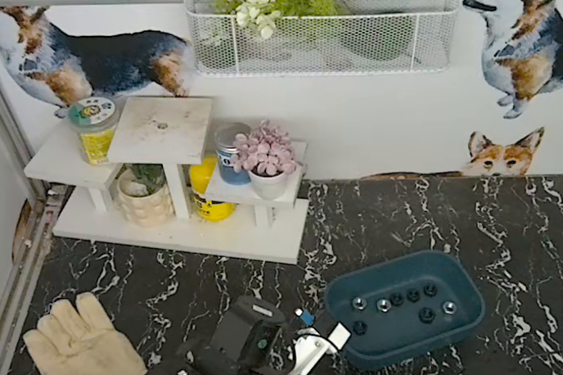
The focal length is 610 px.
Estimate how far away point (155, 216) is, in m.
1.13
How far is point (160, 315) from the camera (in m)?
1.04
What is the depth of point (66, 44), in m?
1.03
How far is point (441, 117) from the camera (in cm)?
117.1
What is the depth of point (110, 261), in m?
1.12
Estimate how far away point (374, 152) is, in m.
1.23
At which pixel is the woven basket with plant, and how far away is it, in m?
(146, 199), 1.105 m
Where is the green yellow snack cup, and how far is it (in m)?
(95, 118), 0.995 m
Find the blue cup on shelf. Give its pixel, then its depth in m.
(225, 133), 0.985 m
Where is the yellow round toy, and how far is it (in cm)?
(201, 173), 106.5 cm
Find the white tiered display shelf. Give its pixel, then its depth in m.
(161, 188), 1.108 m
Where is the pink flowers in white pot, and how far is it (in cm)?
(266, 153), 91.5 cm
